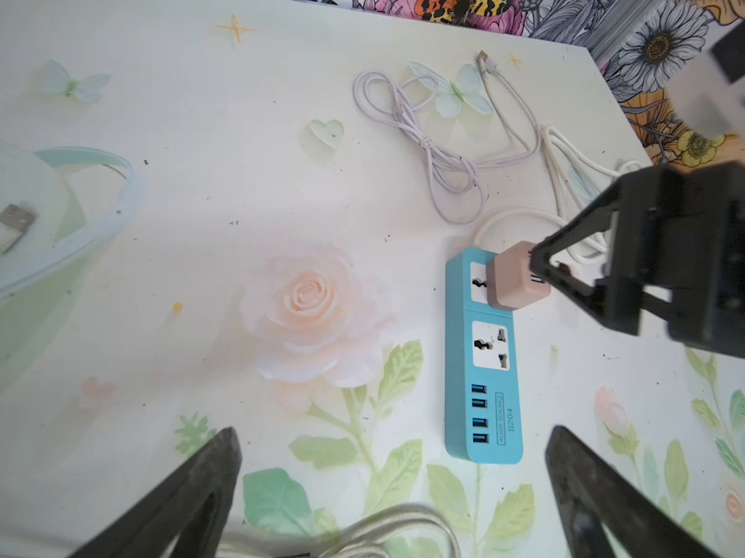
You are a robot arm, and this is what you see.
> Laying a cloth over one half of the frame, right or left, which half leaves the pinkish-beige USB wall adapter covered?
right
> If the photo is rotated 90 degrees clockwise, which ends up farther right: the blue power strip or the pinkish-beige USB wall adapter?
the pinkish-beige USB wall adapter
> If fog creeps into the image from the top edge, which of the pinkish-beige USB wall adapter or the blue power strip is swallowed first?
the pinkish-beige USB wall adapter
